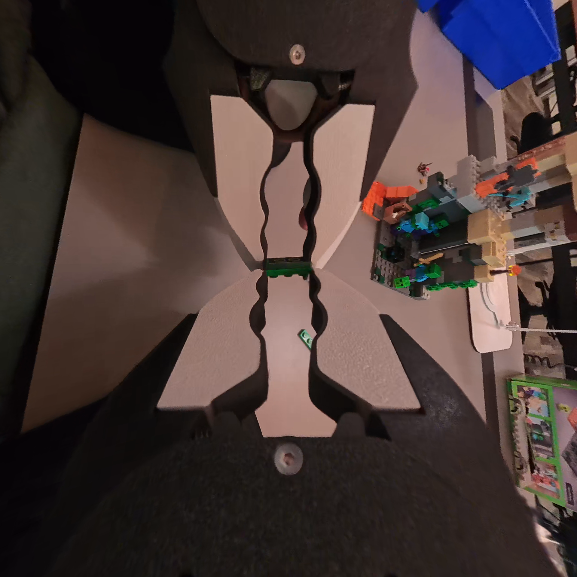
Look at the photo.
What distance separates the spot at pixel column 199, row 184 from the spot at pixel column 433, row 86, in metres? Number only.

0.483

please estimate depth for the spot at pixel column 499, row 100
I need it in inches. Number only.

23.4

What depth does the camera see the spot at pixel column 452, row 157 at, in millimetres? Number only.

436

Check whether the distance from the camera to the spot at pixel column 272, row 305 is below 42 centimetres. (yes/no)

Yes.

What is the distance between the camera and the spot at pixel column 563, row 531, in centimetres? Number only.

139.2

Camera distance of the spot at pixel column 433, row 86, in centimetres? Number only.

42.7

